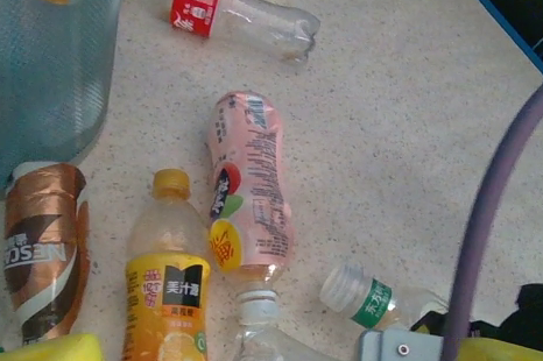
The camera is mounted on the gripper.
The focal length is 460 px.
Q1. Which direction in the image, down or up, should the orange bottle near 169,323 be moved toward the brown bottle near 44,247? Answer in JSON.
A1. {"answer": "up"}

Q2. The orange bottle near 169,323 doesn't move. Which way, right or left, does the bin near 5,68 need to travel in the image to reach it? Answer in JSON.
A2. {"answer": "right"}

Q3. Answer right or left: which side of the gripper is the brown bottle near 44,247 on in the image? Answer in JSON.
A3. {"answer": "left"}

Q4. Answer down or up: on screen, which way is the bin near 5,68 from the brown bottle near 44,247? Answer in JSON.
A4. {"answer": "up"}

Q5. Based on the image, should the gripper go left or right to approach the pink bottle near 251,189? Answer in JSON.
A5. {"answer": "left"}

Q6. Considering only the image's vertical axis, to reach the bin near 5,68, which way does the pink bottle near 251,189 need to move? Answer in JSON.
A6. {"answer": "up"}

